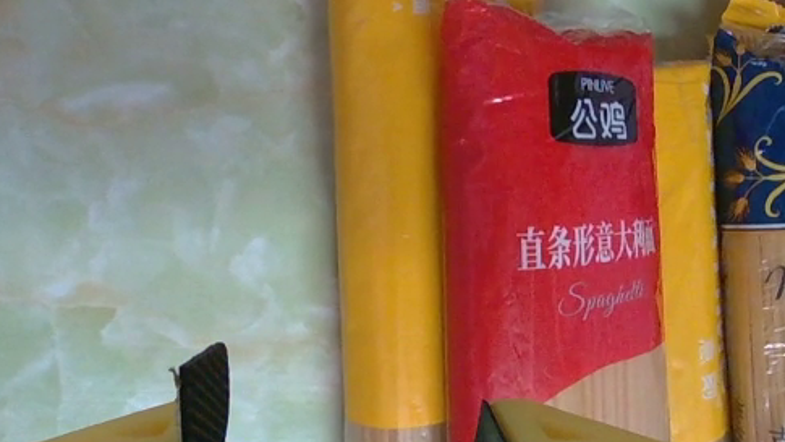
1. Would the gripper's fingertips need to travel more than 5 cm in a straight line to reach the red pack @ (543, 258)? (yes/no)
yes
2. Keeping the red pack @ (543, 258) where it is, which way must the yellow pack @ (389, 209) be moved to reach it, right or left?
right
